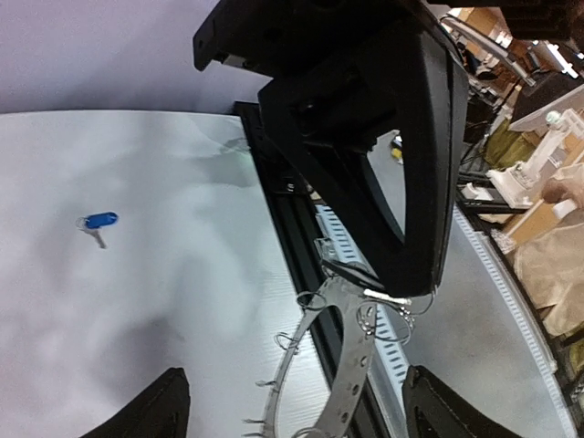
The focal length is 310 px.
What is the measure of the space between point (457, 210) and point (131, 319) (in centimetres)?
73.1

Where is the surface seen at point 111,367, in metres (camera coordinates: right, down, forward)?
(-0.188, 0.157, 0.277)

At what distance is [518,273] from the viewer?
706mm

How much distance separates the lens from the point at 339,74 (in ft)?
0.280

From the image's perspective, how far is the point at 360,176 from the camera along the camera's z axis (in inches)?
4.32

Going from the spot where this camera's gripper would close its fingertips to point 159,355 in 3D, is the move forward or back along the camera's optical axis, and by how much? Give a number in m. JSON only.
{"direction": "forward", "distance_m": 0.214}

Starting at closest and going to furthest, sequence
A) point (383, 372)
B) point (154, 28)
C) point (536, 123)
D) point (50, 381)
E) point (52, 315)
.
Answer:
point (50, 381), point (52, 315), point (383, 372), point (154, 28), point (536, 123)

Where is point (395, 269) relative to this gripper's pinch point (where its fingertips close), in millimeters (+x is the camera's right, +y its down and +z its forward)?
(32, -39, 1)

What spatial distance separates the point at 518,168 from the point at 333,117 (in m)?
0.991

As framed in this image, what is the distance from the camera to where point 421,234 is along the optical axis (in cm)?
8.5

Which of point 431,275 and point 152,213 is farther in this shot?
point 152,213

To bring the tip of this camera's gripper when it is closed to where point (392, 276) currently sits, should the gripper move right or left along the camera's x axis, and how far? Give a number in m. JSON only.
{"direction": "right", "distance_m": 0.031}

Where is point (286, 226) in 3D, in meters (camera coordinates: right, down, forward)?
(0.001, 0.009, 0.491)

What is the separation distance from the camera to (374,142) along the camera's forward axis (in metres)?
0.118

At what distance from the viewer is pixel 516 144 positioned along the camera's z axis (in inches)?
114.76

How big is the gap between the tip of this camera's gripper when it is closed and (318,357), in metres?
0.297

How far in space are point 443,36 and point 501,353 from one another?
0.581m

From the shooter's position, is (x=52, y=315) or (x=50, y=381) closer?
(x=50, y=381)

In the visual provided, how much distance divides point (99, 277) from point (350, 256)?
366 millimetres

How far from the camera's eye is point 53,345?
263mm

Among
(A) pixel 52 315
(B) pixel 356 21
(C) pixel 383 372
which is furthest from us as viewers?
(C) pixel 383 372

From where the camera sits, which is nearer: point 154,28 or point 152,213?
point 152,213

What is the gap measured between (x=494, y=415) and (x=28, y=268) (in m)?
0.707

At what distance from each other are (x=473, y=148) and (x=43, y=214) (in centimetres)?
392.4

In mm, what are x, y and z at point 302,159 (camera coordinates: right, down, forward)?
(6, -21, 106)

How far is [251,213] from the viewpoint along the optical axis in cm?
48.7

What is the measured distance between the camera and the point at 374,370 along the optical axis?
37.0cm
